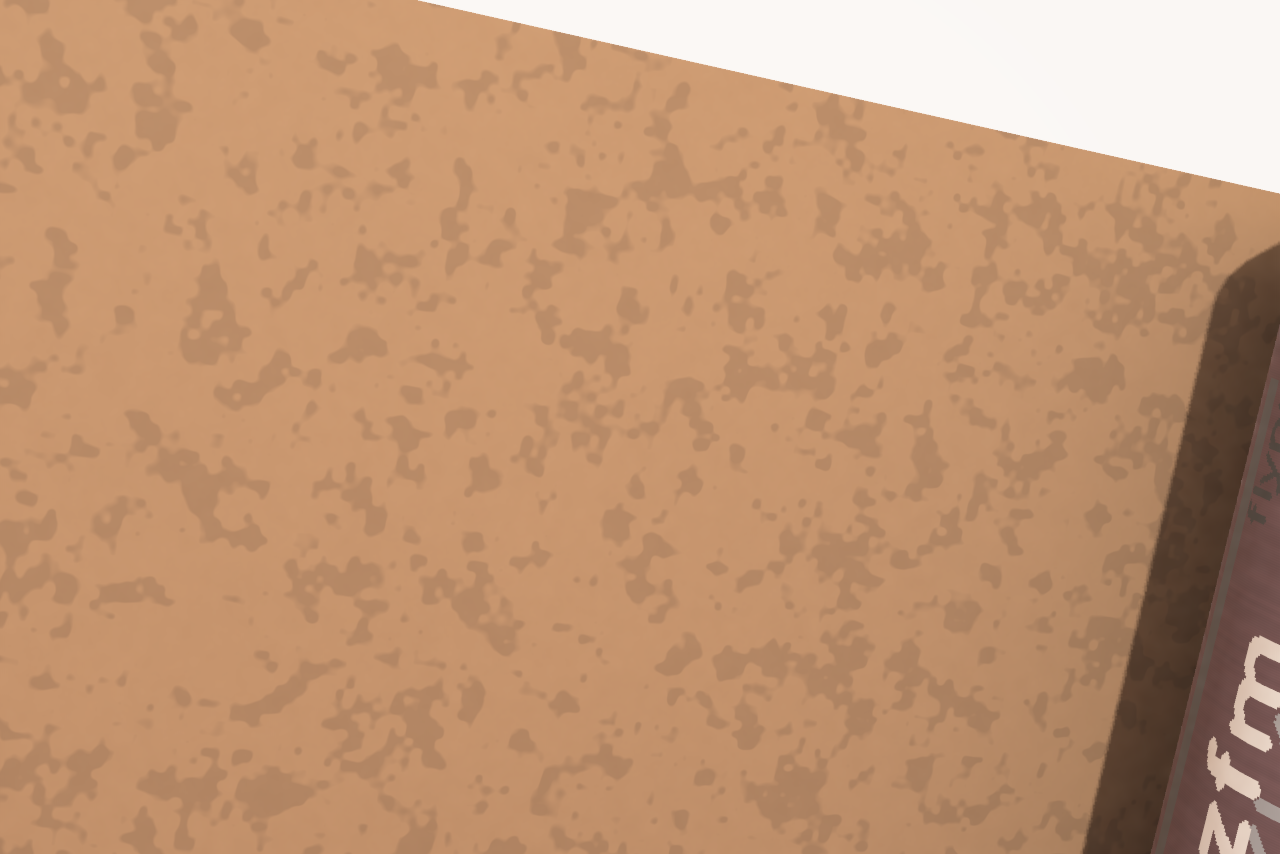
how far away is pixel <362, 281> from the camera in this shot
20.5 centimetres, roughly.
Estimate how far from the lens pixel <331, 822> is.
21.5 centimetres or so.
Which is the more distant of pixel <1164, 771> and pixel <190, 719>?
The more distant is pixel <1164, 771>.
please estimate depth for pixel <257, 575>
About 20.7 centimetres.
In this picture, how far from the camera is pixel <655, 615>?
I'd estimate 22.2 centimetres.
